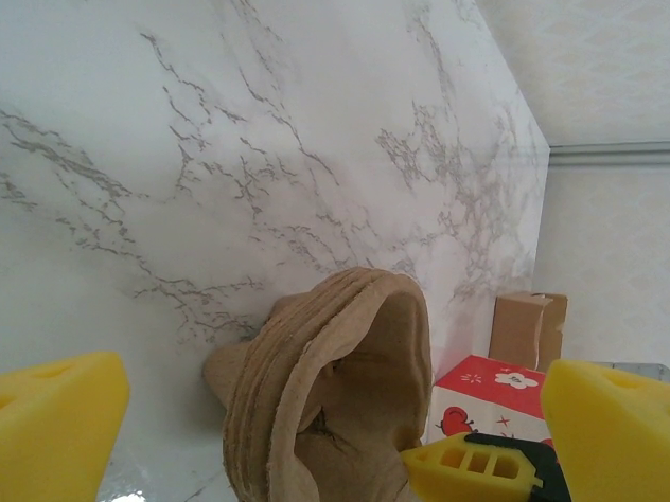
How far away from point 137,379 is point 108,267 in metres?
0.04

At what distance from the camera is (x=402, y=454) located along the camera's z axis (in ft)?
0.65

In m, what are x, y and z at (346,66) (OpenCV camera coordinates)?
(0.006, -0.102, 0.227)

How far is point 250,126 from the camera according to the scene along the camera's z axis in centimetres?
17.9

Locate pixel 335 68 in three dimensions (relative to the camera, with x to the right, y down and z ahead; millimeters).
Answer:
(0, -98, 221)

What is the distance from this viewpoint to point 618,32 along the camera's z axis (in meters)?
0.42

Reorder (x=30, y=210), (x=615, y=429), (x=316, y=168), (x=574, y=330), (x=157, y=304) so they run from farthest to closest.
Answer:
(x=574, y=330) > (x=316, y=168) > (x=157, y=304) > (x=30, y=210) > (x=615, y=429)

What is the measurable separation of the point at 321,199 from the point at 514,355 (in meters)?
0.40

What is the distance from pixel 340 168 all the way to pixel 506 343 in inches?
15.32

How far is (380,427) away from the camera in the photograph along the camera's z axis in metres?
0.20

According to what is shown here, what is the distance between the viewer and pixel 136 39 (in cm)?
13.5

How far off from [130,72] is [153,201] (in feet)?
0.14

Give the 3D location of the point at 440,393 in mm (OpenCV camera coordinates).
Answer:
(96, 130, 378)

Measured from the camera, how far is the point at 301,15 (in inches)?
7.71

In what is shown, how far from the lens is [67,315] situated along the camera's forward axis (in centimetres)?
12.8

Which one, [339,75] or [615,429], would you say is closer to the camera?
[615,429]

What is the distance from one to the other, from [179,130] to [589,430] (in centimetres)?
15.0

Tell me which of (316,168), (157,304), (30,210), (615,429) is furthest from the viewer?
(316,168)

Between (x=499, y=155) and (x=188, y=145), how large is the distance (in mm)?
411

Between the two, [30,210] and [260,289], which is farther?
[260,289]

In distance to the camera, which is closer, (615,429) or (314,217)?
(615,429)

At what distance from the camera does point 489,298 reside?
19.84 inches

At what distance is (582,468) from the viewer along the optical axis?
8.1 centimetres
